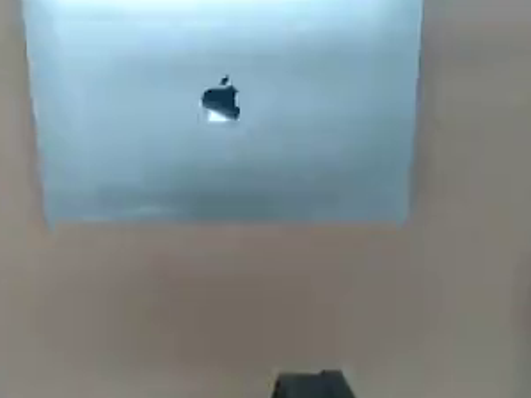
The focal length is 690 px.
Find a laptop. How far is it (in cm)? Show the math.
Pixel: (210, 87)
Endpoints: (31, 87), (416, 87)
Span in pixels = 416 - 31 = 385 px
True span ~ 30.5 cm
Depth = focal length * true span / span in pixels = 690 * 30.5 / 385 = 54.7 cm
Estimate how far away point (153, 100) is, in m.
0.55
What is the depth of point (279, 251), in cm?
59.2
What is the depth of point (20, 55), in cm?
55.9
